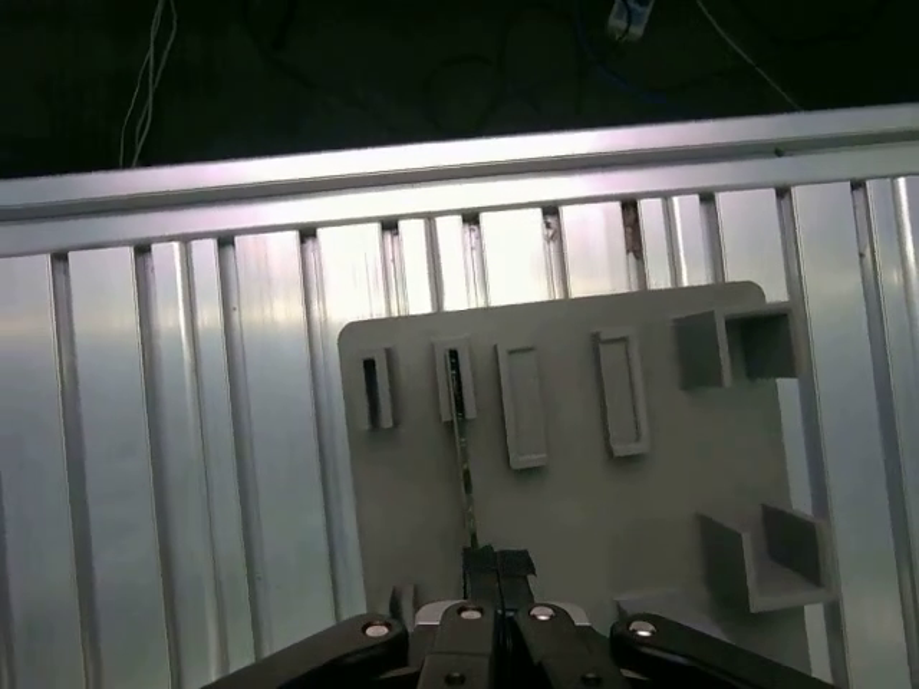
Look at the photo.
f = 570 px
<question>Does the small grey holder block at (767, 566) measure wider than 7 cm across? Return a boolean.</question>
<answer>false</answer>
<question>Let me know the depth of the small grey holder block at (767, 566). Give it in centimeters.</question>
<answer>25.9 cm</answer>
